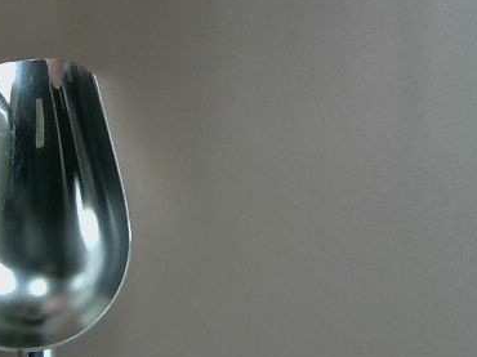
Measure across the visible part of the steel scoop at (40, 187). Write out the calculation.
Actual size ≈ 14.4 cm
Edge pixels: (12, 351), (62, 61)
Size in pixels = √((62 − 12)² + (351 − 61)²) = 294 px
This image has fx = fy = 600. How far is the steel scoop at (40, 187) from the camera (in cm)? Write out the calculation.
Depth = focal length × actual size ÷ size in pixels = 600 × 14.4 ÷ 294 = 29.4 cm
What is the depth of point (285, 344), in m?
0.326
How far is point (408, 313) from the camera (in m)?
0.328
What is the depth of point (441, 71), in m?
0.331
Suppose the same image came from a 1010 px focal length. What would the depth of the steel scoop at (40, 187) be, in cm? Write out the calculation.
Depth = focal length × actual size ÷ size in pixels = 1010 × 14.4 ÷ 294 = 49.5 cm
